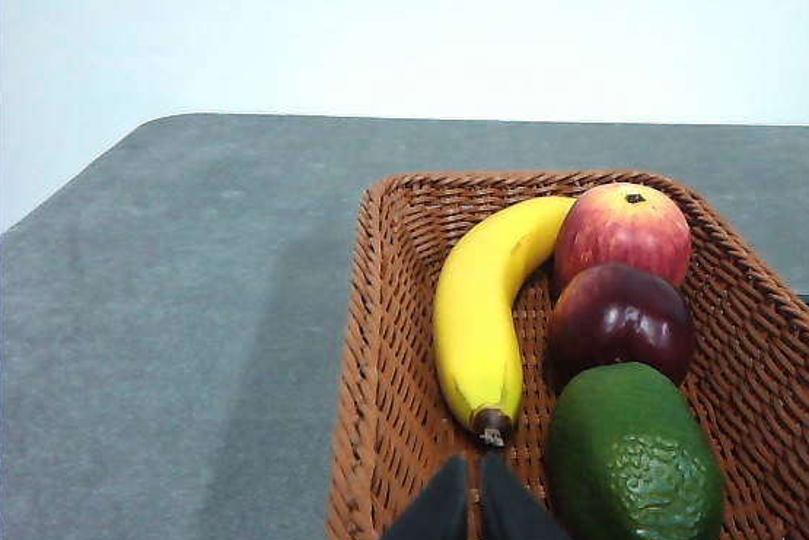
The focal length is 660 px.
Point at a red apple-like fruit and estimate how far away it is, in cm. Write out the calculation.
Location: (624, 231)
Opposite edges: (557, 238), (690, 233)
Size in pixels = √((690 − 557)² + (238 − 233)²) = 133 px
Actual size ≈ 6.6 cm
Distance = focal length × actual size / size in pixels = 660 × 6.6 / 133 = 32.8 cm
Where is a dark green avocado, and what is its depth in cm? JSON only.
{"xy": [636, 464], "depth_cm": 21.0}
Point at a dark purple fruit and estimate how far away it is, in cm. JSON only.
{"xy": [621, 317], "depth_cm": 27.4}
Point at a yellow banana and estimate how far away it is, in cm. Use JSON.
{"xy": [481, 314], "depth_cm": 29.1}
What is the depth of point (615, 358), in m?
0.276
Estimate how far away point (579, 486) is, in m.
0.221
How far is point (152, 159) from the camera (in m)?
0.580
